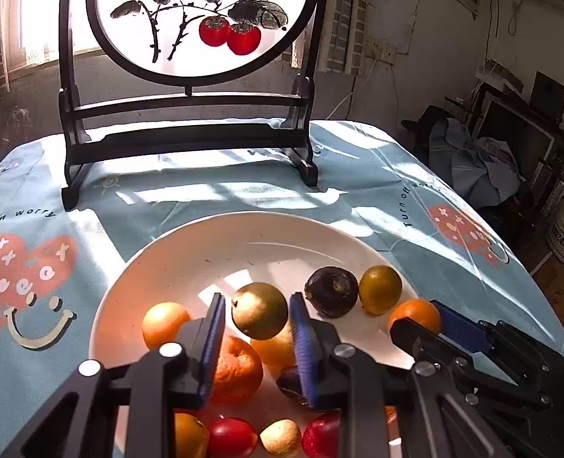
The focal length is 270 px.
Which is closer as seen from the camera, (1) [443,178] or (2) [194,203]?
(2) [194,203]

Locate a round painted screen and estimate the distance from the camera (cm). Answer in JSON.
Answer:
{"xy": [194, 39], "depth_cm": 27.1}

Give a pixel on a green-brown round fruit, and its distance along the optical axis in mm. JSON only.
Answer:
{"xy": [259, 310], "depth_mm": 119}

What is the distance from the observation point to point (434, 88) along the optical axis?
1101 millimetres

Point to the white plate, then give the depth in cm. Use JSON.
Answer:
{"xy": [177, 259], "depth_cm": 22.2}

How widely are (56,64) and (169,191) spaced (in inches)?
33.84

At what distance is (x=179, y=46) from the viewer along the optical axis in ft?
0.90

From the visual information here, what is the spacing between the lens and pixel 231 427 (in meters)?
0.12

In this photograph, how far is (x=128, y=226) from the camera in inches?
10.13

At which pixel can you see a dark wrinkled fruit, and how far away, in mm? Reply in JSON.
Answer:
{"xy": [331, 291], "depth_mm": 212}

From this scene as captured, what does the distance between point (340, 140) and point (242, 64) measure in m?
0.30

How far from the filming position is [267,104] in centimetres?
36.4

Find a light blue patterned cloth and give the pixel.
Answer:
[13, 268]

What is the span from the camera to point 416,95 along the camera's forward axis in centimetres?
111.6

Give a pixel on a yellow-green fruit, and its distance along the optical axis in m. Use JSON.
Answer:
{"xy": [380, 289], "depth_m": 0.210}

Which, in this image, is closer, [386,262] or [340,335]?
[340,335]

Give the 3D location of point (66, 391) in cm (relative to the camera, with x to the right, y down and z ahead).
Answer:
(-5.9, 4.6, 4.7)

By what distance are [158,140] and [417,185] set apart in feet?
1.38

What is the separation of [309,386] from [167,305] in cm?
12.5

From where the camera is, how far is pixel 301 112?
0.39m

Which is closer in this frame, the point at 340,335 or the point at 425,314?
the point at 425,314

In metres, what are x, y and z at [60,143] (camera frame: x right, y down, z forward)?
(-0.433, -0.173, 0.383)

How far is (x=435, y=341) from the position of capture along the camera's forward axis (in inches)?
4.70
